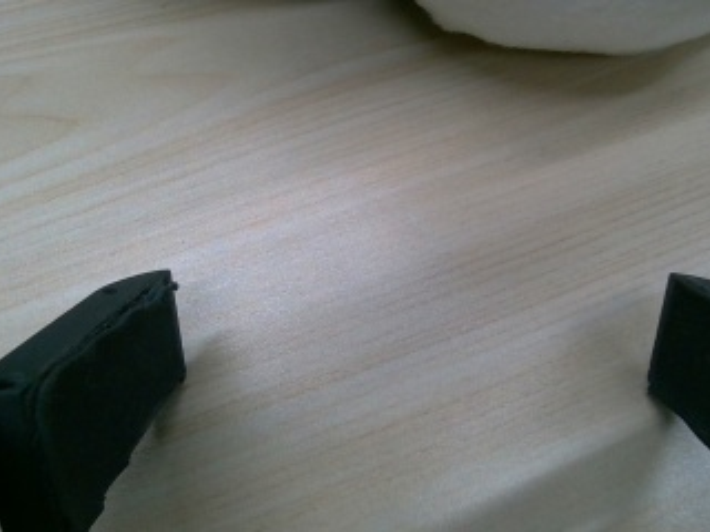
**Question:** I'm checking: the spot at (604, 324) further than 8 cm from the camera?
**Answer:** Yes

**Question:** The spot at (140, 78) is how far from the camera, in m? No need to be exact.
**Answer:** Roughly 0.14 m

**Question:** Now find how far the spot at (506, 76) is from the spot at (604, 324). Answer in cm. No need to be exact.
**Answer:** Roughly 7 cm

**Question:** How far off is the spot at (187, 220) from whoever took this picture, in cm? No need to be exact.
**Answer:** Roughly 11 cm

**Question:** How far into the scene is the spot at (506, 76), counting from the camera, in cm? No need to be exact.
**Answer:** Roughly 13 cm

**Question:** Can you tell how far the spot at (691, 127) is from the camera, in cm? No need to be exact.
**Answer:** Roughly 12 cm

